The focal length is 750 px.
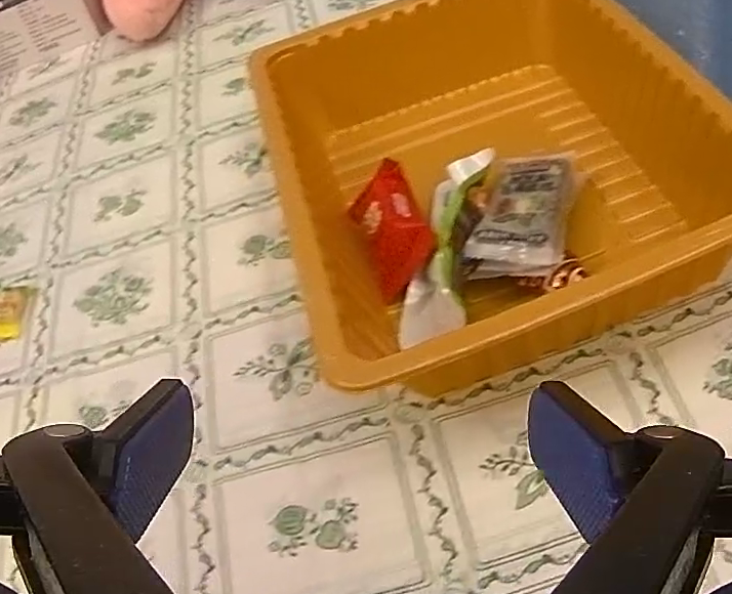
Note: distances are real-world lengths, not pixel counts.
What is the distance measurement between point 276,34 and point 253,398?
0.35 meters

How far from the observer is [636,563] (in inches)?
2.69

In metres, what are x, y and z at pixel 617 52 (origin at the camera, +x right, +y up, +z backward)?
(0.142, 0.134, -0.399)

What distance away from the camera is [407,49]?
18.55 inches

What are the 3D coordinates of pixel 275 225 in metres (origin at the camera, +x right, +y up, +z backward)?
(-0.053, 0.042, -0.450)

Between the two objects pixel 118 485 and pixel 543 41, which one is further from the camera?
pixel 543 41

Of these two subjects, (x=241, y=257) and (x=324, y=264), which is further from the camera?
(x=241, y=257)

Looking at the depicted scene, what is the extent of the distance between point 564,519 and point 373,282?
0.509 ft

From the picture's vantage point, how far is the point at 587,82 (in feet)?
1.45

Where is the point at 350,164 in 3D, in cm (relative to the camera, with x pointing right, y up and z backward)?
(-1.0, 8.1, -46.8)

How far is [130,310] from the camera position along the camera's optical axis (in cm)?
43.3

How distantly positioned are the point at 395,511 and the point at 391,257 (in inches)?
4.99

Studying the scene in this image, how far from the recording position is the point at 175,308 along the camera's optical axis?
0.42 m

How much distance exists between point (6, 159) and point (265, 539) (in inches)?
16.60

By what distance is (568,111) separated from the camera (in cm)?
45.4

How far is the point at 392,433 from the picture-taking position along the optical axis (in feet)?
1.11

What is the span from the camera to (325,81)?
0.47 m

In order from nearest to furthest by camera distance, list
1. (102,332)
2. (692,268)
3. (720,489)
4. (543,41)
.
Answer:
(720,489), (692,268), (102,332), (543,41)

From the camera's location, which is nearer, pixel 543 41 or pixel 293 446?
pixel 293 446

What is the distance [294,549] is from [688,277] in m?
0.21

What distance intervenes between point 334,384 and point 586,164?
0.716ft

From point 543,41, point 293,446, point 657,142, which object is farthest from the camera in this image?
point 543,41

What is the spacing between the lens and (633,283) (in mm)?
281
